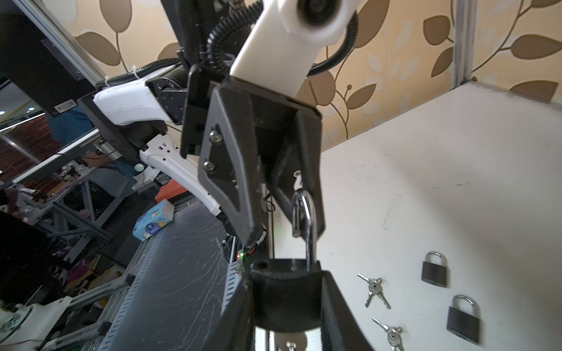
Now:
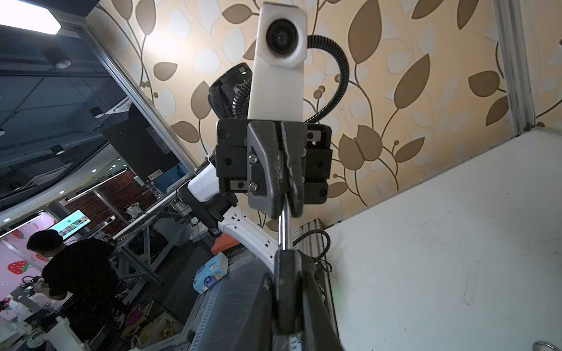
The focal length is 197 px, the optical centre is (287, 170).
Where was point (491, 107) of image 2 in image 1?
[439, 57]
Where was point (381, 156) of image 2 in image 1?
[334, 101]
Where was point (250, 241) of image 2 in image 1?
[185, 178]
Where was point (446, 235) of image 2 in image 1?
[379, 174]
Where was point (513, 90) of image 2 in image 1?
[460, 41]
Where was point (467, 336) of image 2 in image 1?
[379, 254]
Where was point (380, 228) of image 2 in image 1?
[324, 171]
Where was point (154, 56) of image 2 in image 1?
out of view
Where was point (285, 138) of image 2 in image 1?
moved
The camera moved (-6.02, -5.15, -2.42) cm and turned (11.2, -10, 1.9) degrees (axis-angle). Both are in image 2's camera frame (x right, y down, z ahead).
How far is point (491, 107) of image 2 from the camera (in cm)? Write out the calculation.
Match in image 1: (439, 57)
Lens distortion: small, but non-square pixels can throw off triangulation
Depth by eye: about 62.9 cm
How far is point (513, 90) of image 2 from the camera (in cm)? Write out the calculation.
Match in image 1: (460, 41)
Lens distortion: small, but non-square pixels can throw off triangulation
Depth by eye: about 59.1 cm
